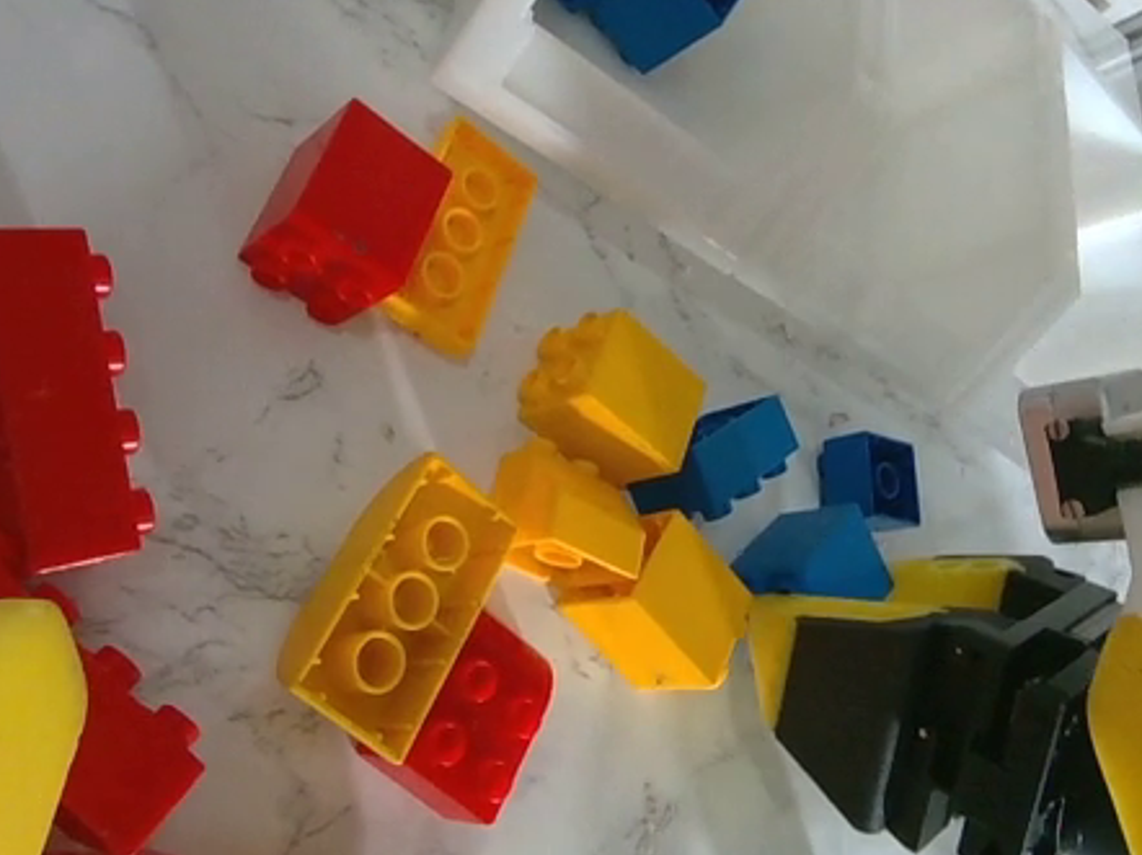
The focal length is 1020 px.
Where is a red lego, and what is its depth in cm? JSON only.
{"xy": [339, 231], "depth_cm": 23.2}
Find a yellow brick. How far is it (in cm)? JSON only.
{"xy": [611, 393], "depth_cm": 27.6}
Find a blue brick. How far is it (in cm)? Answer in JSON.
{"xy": [869, 471], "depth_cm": 36.1}
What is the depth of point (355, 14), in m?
0.292
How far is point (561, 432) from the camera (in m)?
0.288
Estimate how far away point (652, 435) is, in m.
0.282
